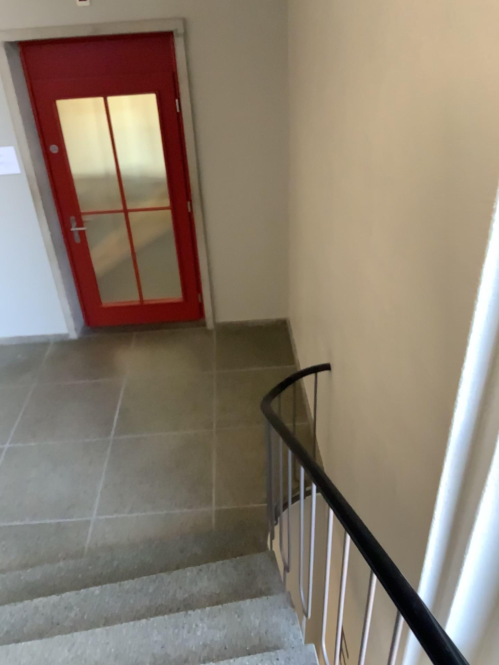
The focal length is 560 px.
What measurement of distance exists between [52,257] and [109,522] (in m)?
2.31

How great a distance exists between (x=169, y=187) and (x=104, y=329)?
1400mm

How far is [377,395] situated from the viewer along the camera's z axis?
2.07 m

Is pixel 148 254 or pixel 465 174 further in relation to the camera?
pixel 148 254

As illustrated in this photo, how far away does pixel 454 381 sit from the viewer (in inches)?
50.6

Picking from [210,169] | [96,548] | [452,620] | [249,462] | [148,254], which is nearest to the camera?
[452,620]

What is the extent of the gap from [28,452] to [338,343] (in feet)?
7.74

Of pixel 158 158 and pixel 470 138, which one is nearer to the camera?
pixel 470 138

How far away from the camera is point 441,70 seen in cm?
123

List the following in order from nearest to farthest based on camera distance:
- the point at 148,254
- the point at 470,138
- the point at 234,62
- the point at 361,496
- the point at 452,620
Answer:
the point at 470,138, the point at 452,620, the point at 361,496, the point at 234,62, the point at 148,254

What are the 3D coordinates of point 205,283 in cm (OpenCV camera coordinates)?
(-37, -36, 482)

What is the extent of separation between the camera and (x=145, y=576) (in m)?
2.80

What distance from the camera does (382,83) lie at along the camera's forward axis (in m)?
1.69

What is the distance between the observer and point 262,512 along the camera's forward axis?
10.6 ft

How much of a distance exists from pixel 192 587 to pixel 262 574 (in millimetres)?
339

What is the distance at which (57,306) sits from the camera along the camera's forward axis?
4.77 metres

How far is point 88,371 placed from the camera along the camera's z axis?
4578mm

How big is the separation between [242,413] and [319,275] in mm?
1370

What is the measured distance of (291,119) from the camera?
3822mm

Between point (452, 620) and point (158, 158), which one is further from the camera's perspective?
point (158, 158)

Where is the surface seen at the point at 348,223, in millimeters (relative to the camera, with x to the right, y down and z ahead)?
(422, -431, 2357)

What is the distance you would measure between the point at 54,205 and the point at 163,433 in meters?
2.06

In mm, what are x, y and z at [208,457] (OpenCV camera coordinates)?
(-270, 880, 3721)
